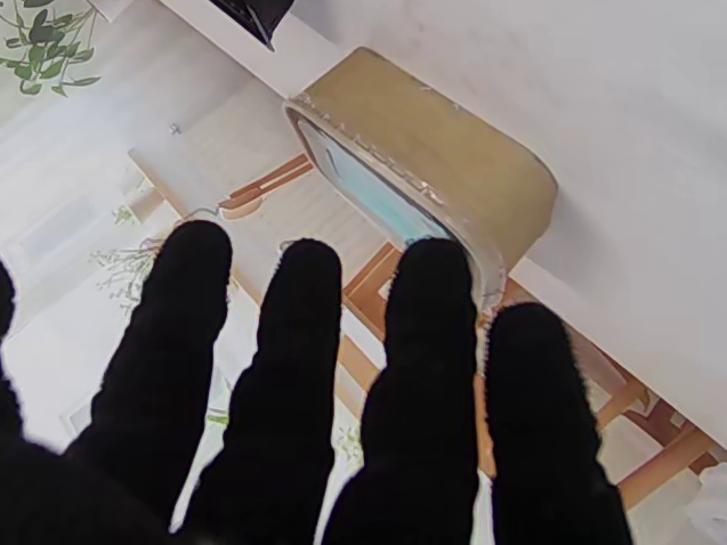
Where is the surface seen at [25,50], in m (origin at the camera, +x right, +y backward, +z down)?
(-0.471, -0.786, -0.313)

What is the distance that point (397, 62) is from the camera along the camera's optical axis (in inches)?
13.64

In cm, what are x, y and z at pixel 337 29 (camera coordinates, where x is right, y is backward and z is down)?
(-1.6, -36.7, -14.4)

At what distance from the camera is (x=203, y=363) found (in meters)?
0.120

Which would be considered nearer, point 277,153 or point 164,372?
point 164,372

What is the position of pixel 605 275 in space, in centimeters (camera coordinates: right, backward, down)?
(12.7, -37.5, 0.1)

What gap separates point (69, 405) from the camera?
1.946ft

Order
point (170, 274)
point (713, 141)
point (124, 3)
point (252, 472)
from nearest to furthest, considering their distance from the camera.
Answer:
point (252, 472) → point (170, 274) → point (713, 141) → point (124, 3)

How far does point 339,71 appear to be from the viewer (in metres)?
0.370

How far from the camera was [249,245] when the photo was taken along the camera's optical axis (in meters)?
0.653

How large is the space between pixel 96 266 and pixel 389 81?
1.462ft

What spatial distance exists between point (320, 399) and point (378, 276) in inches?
19.91

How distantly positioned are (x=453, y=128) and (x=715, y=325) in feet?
0.499

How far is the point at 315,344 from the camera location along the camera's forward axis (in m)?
0.127

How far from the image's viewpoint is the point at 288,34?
428mm

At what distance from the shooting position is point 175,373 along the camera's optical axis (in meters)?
0.113

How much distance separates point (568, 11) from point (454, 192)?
10.9 centimetres

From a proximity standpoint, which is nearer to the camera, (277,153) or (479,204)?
(479,204)

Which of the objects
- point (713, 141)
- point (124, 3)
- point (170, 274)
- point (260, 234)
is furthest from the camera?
point (124, 3)

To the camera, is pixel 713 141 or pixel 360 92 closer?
pixel 713 141

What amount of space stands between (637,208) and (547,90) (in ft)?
0.223

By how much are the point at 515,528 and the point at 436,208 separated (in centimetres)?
22.6

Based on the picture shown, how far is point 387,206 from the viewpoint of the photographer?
0.371 m
